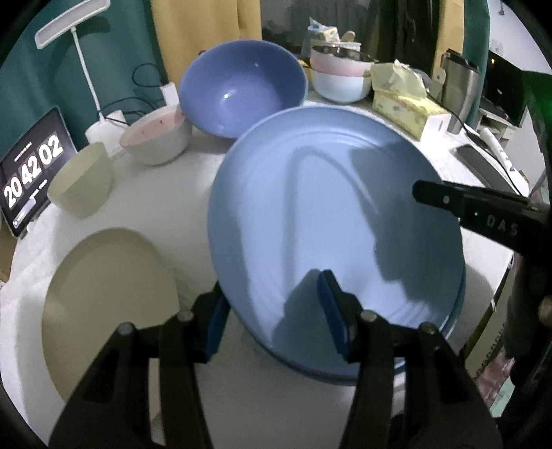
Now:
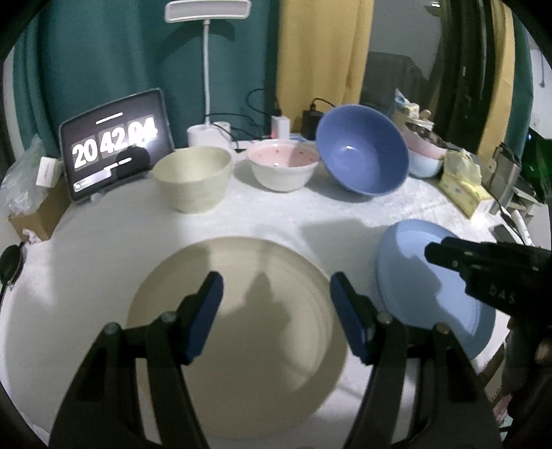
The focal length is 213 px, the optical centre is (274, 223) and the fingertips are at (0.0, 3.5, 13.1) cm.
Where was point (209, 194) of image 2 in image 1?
[89, 195]
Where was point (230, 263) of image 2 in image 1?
[100, 259]
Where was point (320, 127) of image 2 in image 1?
[184, 82]
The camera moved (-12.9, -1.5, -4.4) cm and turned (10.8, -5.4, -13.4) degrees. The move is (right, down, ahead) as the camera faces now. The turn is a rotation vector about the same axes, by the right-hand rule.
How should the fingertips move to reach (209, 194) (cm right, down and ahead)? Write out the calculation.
In image 1: (89, 195)
Lens distortion: too large to triangulate
Estimated depth: about 27.2 cm
Right of the camera: about -8.6 cm
Down from the camera: about -3.8 cm
Offset = (right, down, depth) - fingertips = (-8.6, -3.8, 27.2) - (0.0, 3.5, 13.1) = (-8.6, -7.3, 14.1) cm
If I closed now, would that point be between the fingertips? no
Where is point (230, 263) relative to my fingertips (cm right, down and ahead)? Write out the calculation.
In image 1: (100, 259)
Lens distortion: too large to triangulate
Estimated depth: about 23.3 cm
Right of the camera: about -4.9 cm
Down from the camera: about 4.5 cm
Offset = (right, down, depth) - fingertips = (-4.9, 4.5, 23.3) - (0.0, 3.5, 13.1) = (-4.9, 1.0, 10.2) cm
If I closed now, would that point be between the fingertips? no
